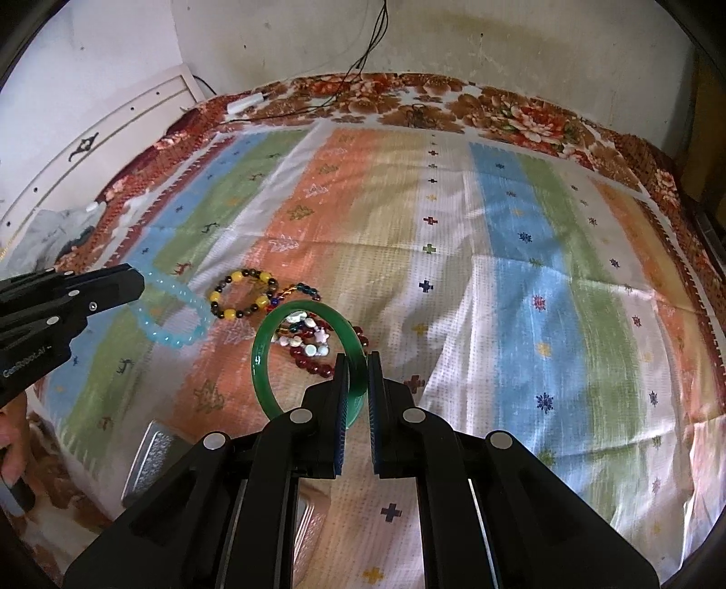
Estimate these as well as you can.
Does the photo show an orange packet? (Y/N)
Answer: N
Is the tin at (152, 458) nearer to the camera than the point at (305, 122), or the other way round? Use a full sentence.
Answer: Comparing how far the point at (305, 122) and the tin at (152, 458) are from the camera, the nearer is the tin at (152, 458).
